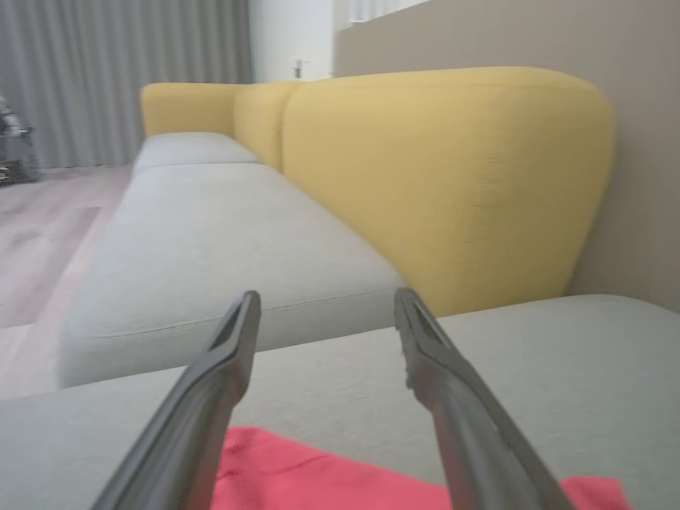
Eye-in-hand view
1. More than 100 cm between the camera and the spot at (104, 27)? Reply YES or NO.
YES
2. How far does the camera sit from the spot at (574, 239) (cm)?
~63.0 cm
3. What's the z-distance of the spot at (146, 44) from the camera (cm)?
~281.1 cm
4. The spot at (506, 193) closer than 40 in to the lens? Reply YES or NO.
YES
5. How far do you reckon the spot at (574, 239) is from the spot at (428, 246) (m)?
~0.264 m
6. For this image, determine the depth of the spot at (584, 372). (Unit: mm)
~347 mm
